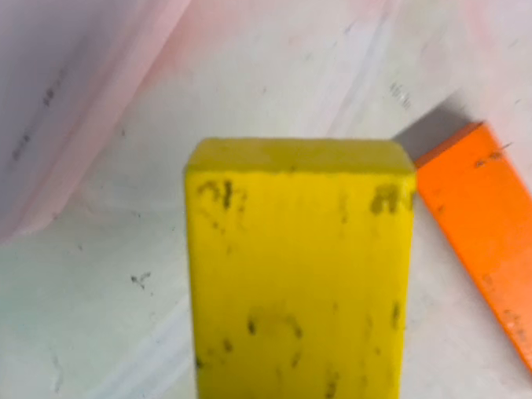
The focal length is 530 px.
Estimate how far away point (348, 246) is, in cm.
7.0
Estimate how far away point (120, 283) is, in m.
0.186
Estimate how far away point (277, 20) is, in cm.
17.4
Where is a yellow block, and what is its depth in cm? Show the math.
Position in the image: (299, 326)
Edge pixels: (194, 357), (402, 357)
Size in pixels = 402 - 194 = 208 px
True size: about 2.9 cm
Depth = focal length * true size / size in pixels = 530 * 2.9 / 208 = 7.4 cm
